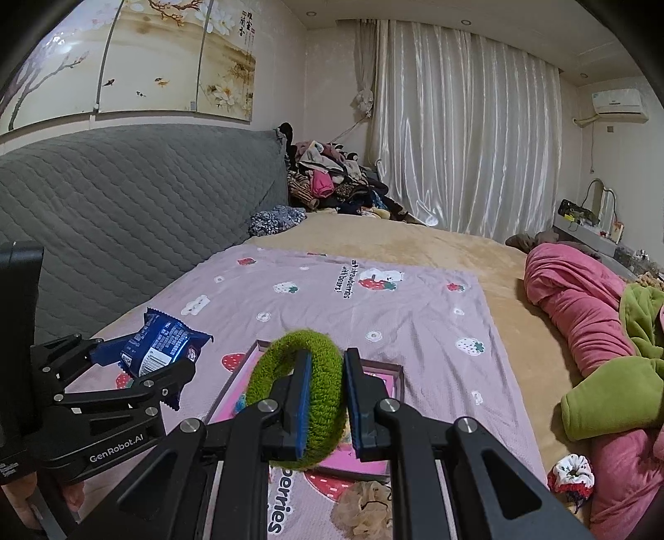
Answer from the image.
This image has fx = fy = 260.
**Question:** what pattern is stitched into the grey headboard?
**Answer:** quilted wavy diamonds

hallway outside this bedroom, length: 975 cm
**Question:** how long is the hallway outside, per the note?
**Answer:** The hallway is 975 cm long.

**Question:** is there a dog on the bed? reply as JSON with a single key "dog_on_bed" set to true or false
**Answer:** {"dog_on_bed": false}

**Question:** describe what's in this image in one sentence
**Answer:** A gripper holds a fuzzy green ring above a bed with a strawberry-print sheet, while a second gripper at left holds a blue packet and clothes are piled at the back near a closed curtain.

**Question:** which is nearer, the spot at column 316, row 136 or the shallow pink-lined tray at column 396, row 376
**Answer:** The shallow pink-lined tray at column 396, row 376.

